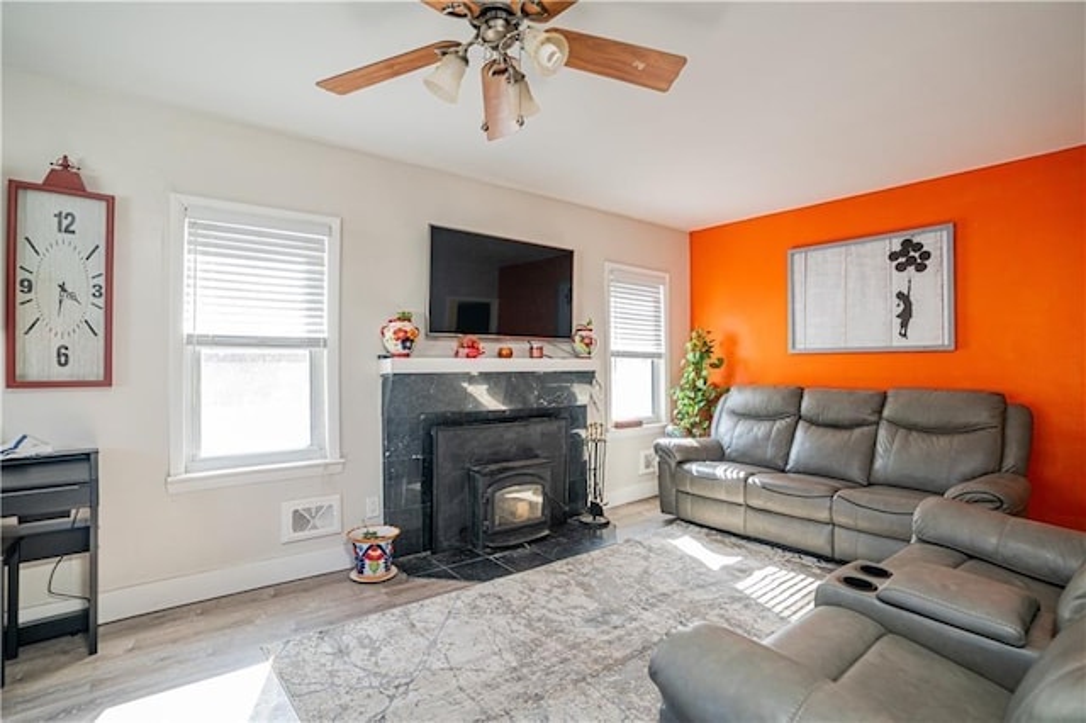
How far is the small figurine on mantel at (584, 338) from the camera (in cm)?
451.2
